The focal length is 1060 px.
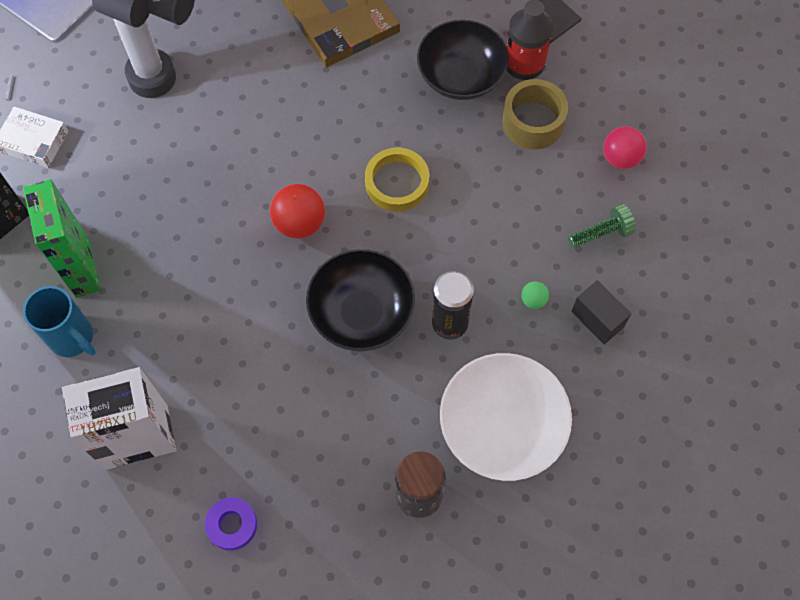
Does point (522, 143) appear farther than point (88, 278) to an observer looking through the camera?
Yes

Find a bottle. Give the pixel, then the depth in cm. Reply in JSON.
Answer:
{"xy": [529, 41], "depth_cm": 161.7}

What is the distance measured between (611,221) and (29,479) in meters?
0.910

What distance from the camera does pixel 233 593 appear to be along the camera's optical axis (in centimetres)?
140.4

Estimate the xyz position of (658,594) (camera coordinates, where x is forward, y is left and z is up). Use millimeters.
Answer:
(1402, -342, -390)

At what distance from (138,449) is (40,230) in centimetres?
31.9

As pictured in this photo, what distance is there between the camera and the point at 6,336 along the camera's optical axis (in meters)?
1.544

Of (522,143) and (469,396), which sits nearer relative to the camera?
(469,396)

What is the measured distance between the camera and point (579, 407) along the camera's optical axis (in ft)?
4.922

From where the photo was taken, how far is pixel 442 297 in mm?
1420

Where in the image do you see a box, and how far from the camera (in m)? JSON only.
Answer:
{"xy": [31, 137], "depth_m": 1.639}

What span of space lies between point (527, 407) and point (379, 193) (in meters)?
0.393

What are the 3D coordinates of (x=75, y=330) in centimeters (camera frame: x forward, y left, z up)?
(144.9, 44.4, -4.2)

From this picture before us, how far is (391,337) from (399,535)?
277 millimetres

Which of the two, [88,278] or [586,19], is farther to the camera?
[586,19]

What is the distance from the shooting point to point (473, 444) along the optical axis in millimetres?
1473

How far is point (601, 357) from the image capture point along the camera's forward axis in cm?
152.8

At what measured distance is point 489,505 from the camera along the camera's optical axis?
1448mm

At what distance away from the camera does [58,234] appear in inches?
55.07
